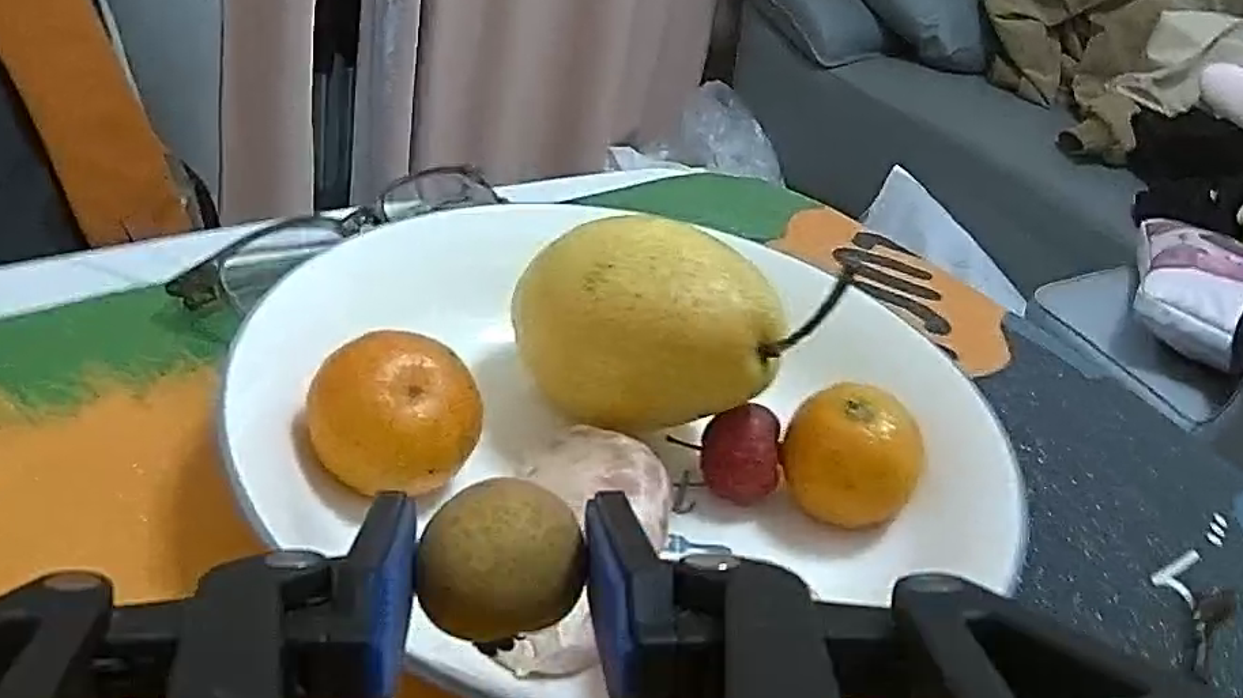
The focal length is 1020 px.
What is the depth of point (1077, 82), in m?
1.688
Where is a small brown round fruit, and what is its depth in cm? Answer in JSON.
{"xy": [500, 559], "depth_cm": 13.3}
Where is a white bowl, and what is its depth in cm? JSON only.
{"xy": [980, 457], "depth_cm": 24.6}
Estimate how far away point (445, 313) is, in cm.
30.3
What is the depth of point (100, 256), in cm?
34.9
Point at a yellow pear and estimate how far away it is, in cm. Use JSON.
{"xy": [647, 321], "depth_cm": 25.3}
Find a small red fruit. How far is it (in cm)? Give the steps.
Position in the image: (742, 453)
Opposite edges: (739, 407), (739, 505)
Span in the image = 505 - 407 = 98 px
True span ≈ 2.6 cm
Depth = focal length × true span / span in the image = 1020 × 2.6 / 98 = 27.1 cm
